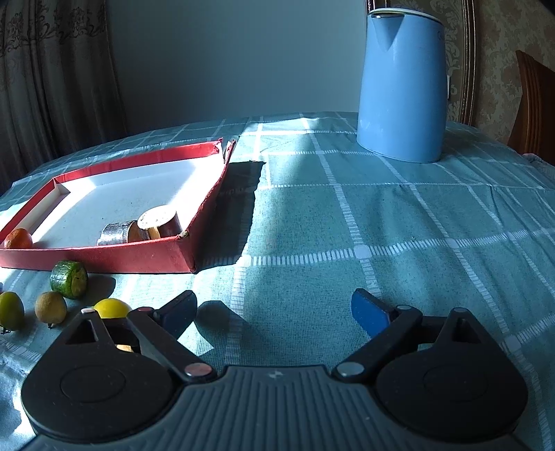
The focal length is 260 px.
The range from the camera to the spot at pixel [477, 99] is 26.2 inches.
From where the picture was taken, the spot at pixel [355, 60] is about 31.7 inches away.
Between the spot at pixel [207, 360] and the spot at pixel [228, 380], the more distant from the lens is the spot at pixel [207, 360].
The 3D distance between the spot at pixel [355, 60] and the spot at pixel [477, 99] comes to 20.0 inches.
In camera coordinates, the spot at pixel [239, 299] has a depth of 6.5 inches.
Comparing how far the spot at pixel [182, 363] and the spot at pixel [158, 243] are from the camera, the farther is the spot at pixel [158, 243].
